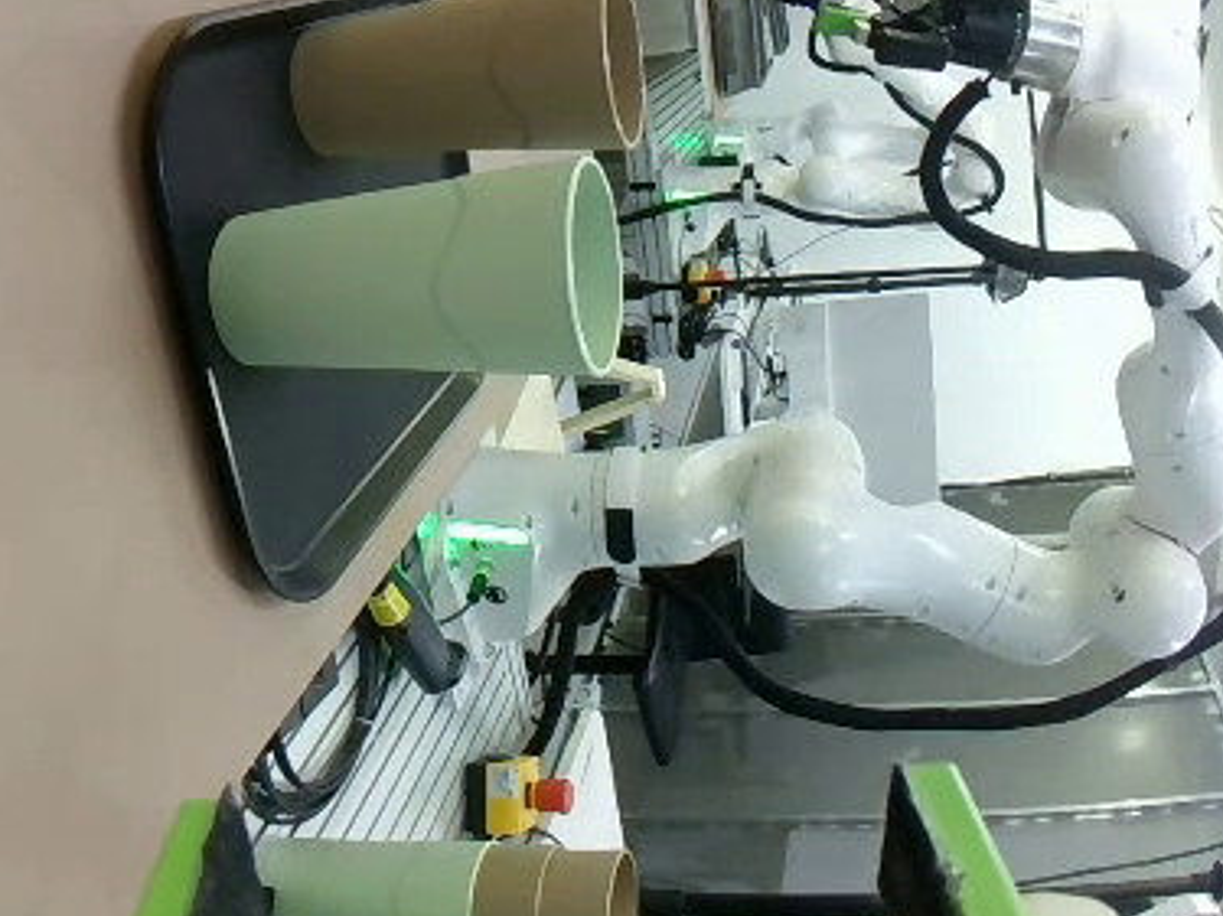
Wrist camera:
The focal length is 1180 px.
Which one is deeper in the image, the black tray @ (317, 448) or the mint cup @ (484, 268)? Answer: the black tray
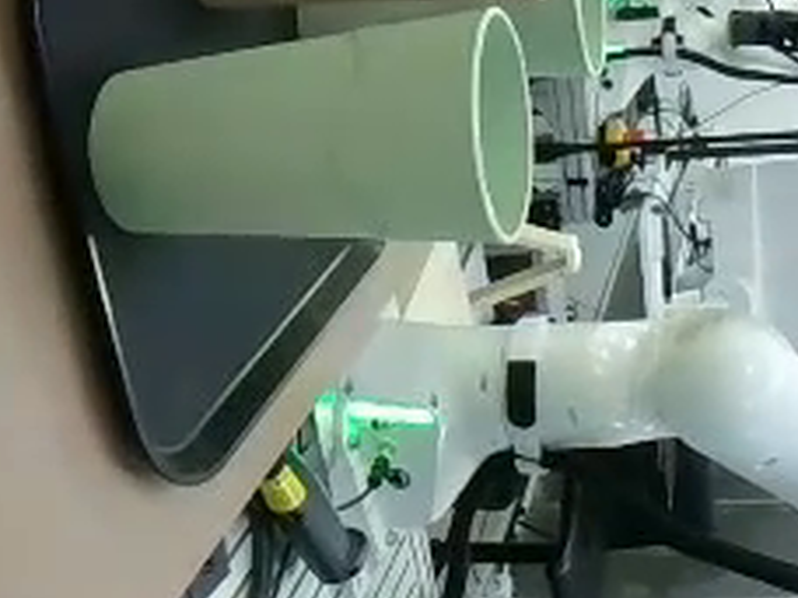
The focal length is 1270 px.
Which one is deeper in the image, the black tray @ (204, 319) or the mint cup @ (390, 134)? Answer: the black tray
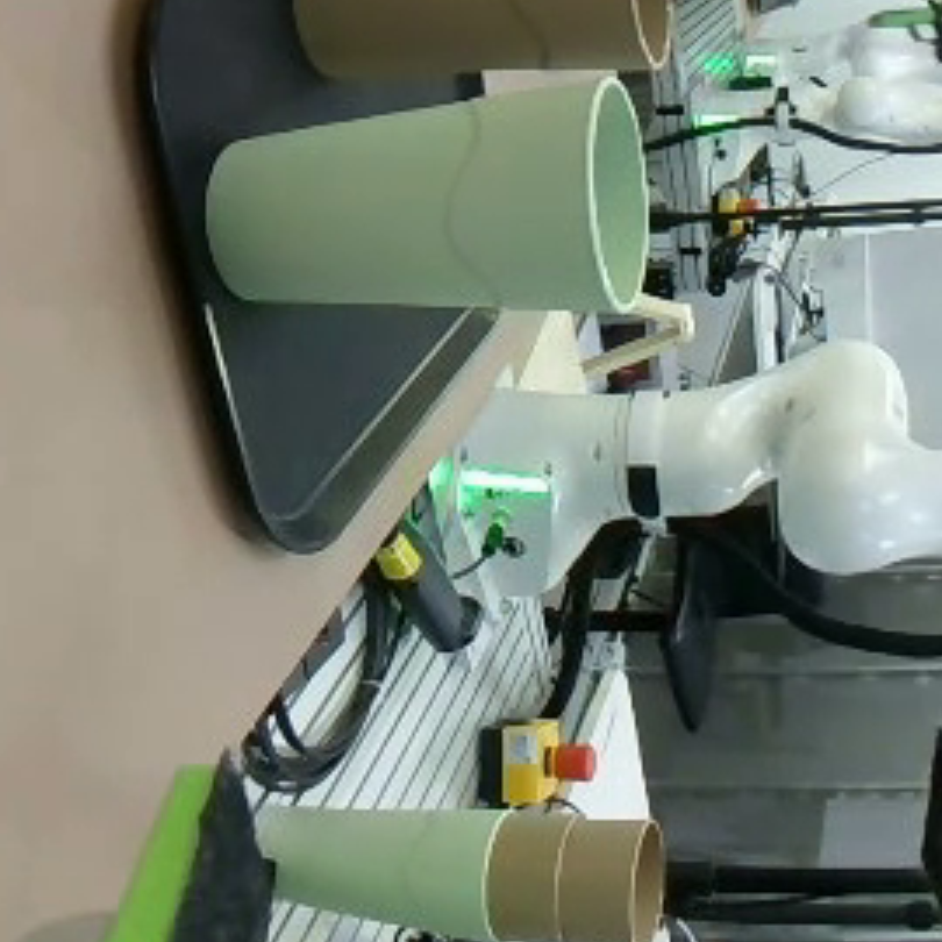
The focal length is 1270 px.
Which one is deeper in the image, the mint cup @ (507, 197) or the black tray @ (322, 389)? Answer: the black tray
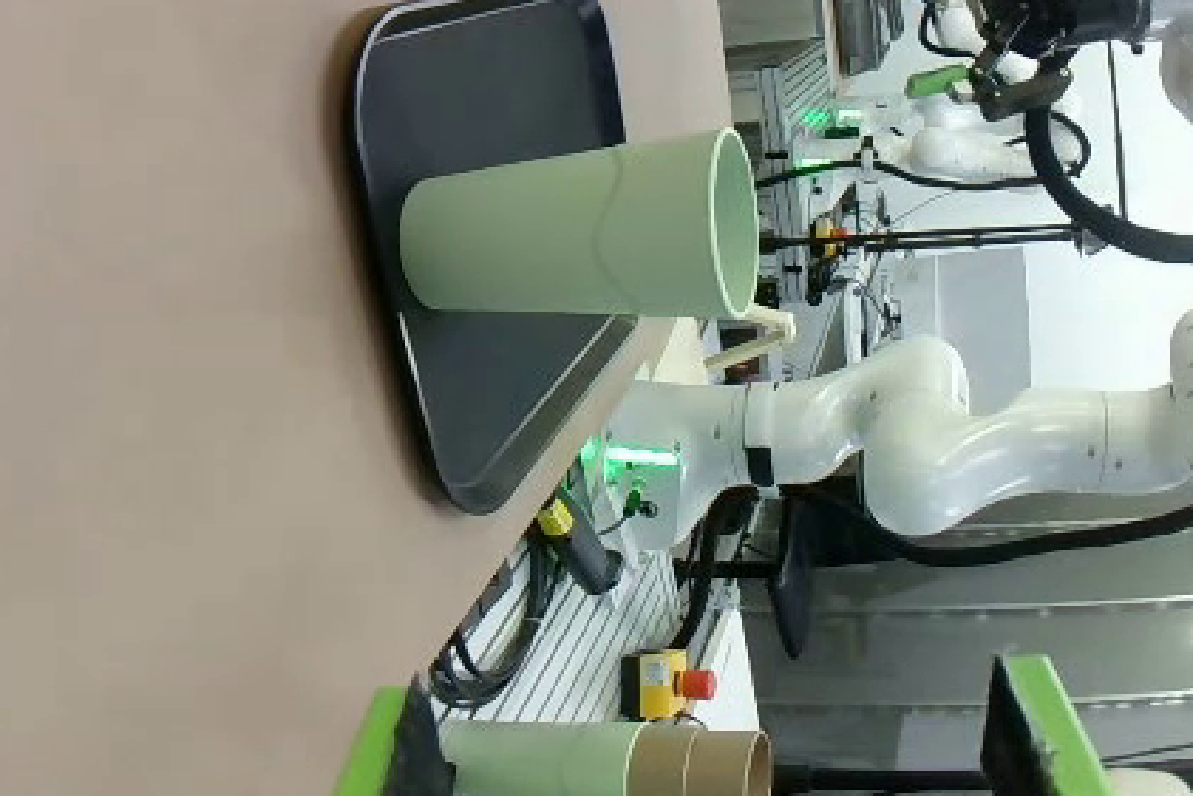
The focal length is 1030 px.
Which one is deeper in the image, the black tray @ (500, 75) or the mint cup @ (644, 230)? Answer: the black tray
